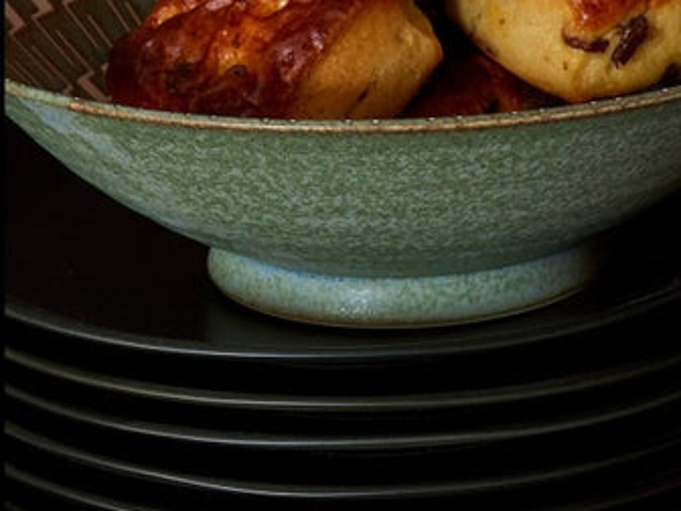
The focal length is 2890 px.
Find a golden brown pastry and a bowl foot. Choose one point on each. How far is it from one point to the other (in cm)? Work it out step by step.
Golden brown pastry: at (475, 90), depth ~ 83.0 cm
Bowl foot: at (402, 290), depth ~ 84.6 cm
Offset in the image plane ~ 6.0 cm
Depth offset = 84.6 - 83.0 = 1.6 cm
Distance = sqrt(offset in the image plane**2 + depth offset**2) = sqrt(6.0**2 + 1.6**2) = 6.2 cm
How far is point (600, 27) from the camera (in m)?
0.804
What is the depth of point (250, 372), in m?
0.819
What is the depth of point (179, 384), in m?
0.824
